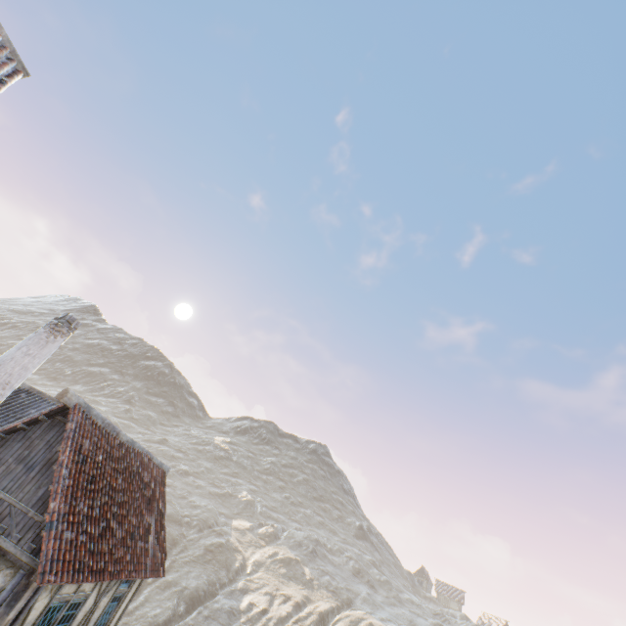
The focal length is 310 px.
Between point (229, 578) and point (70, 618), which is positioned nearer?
point (70, 618)

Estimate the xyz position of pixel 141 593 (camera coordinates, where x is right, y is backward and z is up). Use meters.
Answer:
(-16.12, -29.39, -26.31)

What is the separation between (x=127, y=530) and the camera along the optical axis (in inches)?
385

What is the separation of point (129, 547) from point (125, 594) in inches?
82.1

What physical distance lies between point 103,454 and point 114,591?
434cm

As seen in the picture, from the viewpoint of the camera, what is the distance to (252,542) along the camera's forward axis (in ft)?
157

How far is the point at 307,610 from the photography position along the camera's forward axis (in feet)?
118

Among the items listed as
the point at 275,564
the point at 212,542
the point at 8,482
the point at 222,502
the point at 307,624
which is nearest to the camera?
the point at 8,482

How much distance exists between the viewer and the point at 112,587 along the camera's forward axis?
30.6 feet

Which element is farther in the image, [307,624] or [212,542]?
[212,542]

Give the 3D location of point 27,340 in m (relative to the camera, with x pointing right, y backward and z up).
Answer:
(-8.55, -9.38, -0.84)

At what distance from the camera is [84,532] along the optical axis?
25.0 feet

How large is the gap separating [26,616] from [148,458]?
5.96 meters

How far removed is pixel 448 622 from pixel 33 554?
246 feet

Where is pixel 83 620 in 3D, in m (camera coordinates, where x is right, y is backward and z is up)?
(-6.25, -8.53, -8.38)

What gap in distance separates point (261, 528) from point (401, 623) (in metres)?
24.1

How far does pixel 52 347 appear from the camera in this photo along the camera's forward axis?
9750 millimetres

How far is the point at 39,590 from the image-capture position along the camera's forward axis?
6.55m

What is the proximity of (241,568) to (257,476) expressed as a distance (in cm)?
4094

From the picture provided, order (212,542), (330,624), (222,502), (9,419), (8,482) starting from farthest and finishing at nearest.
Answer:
1. (222,502)
2. (212,542)
3. (330,624)
4. (9,419)
5. (8,482)

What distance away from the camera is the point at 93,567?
301 inches

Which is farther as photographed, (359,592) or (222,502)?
(222,502)

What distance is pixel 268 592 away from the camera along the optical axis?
36.6 metres
